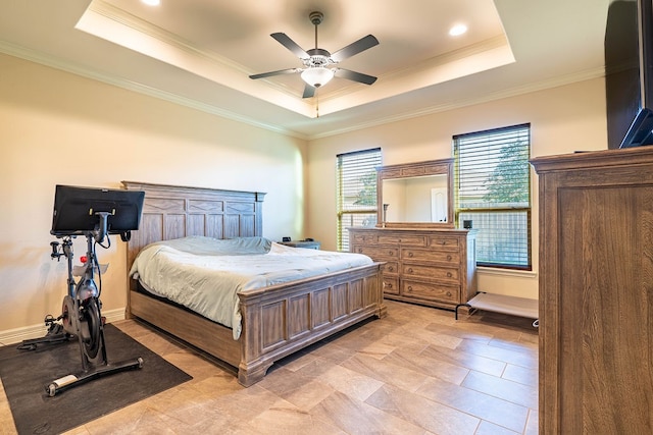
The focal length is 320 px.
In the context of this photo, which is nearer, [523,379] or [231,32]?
[523,379]

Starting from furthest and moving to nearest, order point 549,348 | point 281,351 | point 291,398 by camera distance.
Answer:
point 281,351 → point 291,398 → point 549,348

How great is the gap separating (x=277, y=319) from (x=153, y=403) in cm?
98

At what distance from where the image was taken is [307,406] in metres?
2.08

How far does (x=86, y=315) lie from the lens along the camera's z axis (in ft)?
7.86

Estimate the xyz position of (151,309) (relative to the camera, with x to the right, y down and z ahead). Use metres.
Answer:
(-1.90, 0.99, 3.43)

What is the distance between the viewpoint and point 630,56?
4.12 feet

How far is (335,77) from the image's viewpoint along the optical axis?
4.38 m

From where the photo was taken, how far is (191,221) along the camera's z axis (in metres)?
4.37

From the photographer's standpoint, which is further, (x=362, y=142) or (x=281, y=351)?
(x=362, y=142)

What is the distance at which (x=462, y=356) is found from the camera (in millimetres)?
2807

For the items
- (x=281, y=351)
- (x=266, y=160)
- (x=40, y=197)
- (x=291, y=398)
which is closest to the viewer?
(x=291, y=398)

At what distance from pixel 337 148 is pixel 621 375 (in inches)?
210

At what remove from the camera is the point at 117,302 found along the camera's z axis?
3.81 m

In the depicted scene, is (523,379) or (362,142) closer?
(523,379)

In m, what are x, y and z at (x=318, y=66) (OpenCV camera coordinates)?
(-0.07, -1.42, 2.98)

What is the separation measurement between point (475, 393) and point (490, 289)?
2415 millimetres

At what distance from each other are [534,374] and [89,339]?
3.43 metres

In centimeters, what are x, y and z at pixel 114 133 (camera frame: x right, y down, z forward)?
(-254, -100, 380)

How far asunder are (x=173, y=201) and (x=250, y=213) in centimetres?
125

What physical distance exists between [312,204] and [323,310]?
345 centimetres

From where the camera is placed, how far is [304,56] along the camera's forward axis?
290 centimetres

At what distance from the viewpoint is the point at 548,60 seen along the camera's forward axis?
339 centimetres
